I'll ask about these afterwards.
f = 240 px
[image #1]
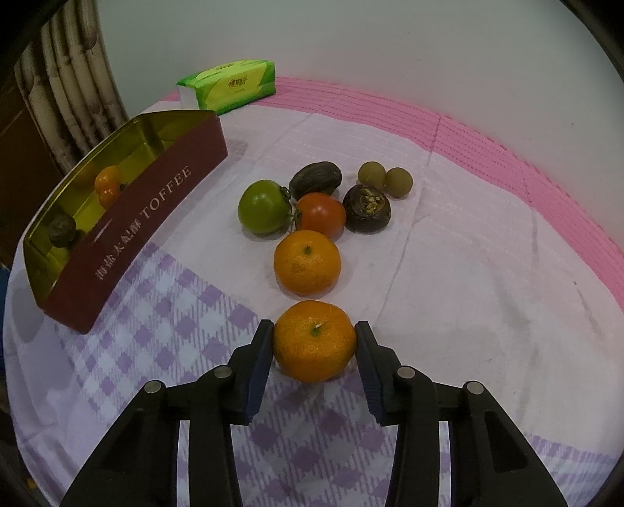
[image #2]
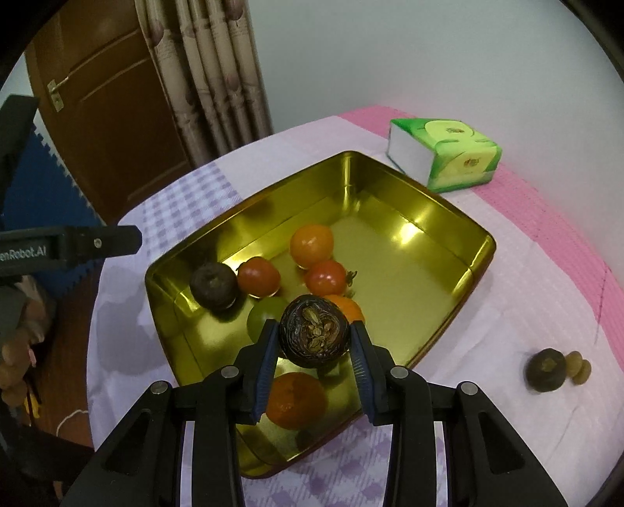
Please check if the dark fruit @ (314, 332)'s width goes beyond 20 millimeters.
yes
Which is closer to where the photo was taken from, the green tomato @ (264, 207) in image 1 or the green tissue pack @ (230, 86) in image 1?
the green tomato
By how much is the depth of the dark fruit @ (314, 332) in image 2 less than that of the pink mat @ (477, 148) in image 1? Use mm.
149 millimeters
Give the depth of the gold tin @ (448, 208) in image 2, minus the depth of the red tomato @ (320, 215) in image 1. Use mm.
31 millimeters
